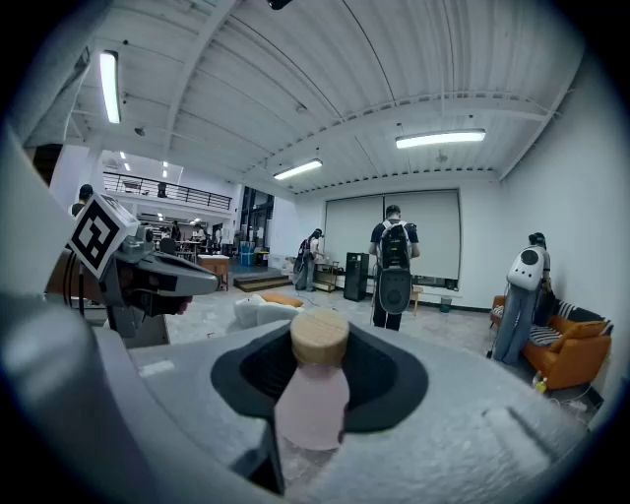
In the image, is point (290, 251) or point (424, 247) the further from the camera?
point (290, 251)

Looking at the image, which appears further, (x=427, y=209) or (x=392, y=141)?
(x=427, y=209)

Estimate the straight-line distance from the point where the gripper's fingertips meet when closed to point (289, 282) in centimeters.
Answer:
471.2

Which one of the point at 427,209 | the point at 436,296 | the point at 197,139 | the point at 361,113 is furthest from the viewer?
the point at 427,209

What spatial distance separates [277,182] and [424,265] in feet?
15.504

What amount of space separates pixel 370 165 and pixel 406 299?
303.3 centimetres

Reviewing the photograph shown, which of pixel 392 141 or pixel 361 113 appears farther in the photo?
pixel 392 141

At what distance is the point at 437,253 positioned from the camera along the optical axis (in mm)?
2920

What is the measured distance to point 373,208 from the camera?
3.960 metres

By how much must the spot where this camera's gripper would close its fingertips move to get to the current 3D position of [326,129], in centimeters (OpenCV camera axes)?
(15.1, -201.3, 194.3)

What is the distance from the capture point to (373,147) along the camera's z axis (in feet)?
7.835

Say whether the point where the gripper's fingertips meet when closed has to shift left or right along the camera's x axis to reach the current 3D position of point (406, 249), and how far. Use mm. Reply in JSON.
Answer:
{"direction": "right", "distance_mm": 895}

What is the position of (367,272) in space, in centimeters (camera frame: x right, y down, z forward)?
(124.2, 59.5, 352.8)

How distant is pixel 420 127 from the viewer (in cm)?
162.7

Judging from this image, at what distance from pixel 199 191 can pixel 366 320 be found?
10.012 meters

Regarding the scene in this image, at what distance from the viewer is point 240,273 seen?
13.825 feet

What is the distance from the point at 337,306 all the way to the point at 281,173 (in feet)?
10.134

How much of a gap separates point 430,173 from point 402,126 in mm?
1804

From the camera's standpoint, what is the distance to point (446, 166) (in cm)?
244.4

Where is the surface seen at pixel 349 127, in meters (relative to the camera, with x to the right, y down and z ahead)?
(0.485, -1.811, 1.826)

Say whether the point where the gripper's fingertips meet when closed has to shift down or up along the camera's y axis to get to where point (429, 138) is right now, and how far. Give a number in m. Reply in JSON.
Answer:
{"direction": "up", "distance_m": 1.506}

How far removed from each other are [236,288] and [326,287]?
2.382m

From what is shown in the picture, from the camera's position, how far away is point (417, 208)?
3236mm

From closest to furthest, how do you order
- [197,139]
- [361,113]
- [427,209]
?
1. [361,113]
2. [197,139]
3. [427,209]

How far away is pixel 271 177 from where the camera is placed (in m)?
3.928

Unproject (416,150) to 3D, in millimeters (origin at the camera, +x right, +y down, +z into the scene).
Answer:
(1901, -1881, 2206)

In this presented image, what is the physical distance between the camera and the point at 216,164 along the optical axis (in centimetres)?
299.7
